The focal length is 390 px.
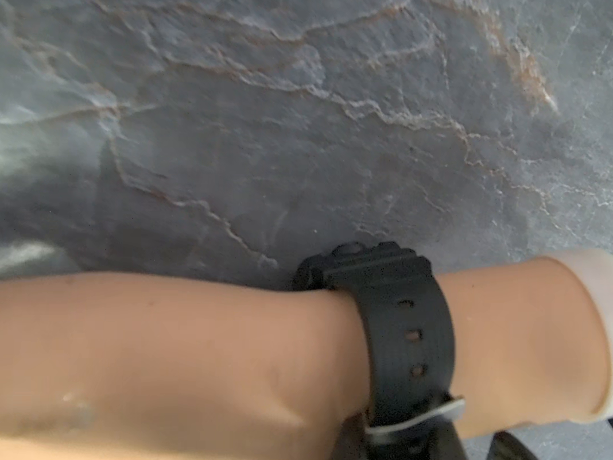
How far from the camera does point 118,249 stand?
111 millimetres

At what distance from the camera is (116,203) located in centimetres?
10.5

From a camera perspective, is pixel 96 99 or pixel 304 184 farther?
pixel 304 184

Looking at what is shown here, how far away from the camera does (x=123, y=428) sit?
0.270 feet

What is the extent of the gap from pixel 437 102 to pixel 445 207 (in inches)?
1.51

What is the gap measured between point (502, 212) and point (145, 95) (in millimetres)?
132

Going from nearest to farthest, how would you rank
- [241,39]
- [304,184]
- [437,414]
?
[437,414] → [241,39] → [304,184]

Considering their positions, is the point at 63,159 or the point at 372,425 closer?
the point at 372,425

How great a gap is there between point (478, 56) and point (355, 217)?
2.54 inches

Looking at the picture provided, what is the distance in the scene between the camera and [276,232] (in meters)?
0.123

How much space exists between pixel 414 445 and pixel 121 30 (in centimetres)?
10.1

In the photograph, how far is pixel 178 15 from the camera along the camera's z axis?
9.2 centimetres

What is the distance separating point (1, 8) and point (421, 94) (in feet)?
0.320

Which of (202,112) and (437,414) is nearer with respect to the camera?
(437,414)

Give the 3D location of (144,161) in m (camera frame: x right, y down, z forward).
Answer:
(-0.038, -0.016, 0.103)

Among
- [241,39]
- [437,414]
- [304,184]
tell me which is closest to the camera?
[437,414]

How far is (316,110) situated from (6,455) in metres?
0.092

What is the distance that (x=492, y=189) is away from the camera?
14.4cm

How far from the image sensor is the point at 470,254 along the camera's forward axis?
156 millimetres

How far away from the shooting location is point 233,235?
4.68 inches

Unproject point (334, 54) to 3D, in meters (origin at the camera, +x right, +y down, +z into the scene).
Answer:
(0.008, -0.045, 0.104)

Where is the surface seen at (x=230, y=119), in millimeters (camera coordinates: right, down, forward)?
(-18, -27, 104)

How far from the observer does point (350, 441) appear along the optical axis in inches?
3.30
